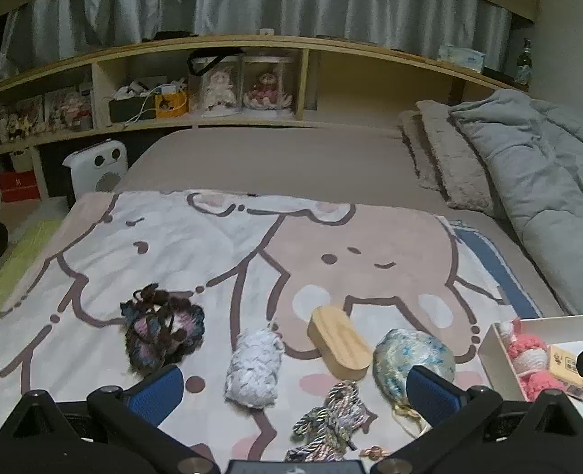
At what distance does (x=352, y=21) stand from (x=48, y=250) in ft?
4.173

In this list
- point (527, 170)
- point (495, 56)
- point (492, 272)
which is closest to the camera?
point (492, 272)

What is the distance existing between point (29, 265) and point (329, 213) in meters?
0.658

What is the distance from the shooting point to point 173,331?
304 mm

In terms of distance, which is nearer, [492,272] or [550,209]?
[492,272]

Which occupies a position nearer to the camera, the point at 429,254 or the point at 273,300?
the point at 273,300

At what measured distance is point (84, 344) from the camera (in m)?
0.303

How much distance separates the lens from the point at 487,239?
0.576 meters

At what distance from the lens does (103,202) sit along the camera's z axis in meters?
0.551

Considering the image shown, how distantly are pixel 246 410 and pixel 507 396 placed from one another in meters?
0.273

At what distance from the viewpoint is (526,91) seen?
3.644 feet

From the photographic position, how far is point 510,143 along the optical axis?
667 mm

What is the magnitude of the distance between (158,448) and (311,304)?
1.145ft

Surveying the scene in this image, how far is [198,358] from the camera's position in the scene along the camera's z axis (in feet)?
1.043

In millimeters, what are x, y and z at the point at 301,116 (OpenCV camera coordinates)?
(31, -400, 1070)

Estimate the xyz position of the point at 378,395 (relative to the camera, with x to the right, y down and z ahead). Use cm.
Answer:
(8.8, 15.5, 30.3)

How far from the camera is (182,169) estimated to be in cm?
74.6

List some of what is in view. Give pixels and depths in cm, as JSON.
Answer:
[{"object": "cartoon blanket", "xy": [214, 248], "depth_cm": 48.3}]
